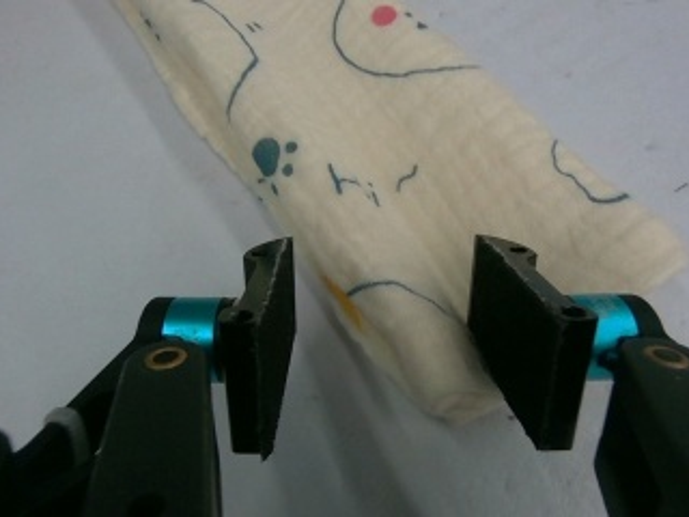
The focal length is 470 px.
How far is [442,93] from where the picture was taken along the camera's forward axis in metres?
0.122

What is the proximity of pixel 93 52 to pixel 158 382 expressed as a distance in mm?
162

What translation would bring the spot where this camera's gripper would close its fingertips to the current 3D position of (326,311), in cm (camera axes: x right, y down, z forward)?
(-1.1, 0.7, 0.4)

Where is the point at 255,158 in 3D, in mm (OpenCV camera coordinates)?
(-25, -28, 131)

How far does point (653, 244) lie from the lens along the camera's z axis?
92 mm

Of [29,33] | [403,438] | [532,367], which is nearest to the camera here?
[532,367]

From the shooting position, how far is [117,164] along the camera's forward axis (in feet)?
0.476

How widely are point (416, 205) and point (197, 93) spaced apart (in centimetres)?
8.6

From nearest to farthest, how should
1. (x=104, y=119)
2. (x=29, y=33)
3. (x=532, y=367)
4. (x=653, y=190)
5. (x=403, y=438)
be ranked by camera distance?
(x=532, y=367)
(x=403, y=438)
(x=653, y=190)
(x=104, y=119)
(x=29, y=33)

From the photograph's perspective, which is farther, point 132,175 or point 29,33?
point 29,33

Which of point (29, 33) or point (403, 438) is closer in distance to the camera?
point (403, 438)

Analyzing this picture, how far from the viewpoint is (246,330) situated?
2.54 inches

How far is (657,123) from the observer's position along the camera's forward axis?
138mm

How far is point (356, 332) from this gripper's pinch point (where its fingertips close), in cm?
1.2

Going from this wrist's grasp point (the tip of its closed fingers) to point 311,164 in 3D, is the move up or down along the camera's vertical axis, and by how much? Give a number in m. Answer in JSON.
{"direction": "up", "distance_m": 0.030}

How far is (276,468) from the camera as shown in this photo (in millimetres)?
101

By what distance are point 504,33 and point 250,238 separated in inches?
4.43

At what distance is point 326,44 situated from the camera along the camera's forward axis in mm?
149

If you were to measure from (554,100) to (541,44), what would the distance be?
0.026m

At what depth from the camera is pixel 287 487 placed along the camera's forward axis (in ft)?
0.324

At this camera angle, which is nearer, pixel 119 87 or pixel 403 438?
pixel 403 438

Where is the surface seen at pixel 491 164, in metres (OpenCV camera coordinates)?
(0.033, -0.021, 0.107)

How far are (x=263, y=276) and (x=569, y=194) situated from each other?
0.067 metres

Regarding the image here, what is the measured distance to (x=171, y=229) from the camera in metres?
0.132

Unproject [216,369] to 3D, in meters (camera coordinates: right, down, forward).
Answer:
(-0.019, 0.017, 0.071)

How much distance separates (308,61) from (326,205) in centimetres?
6.5

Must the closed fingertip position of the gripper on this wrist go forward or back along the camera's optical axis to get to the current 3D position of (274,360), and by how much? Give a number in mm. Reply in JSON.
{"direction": "back", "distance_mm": 38}
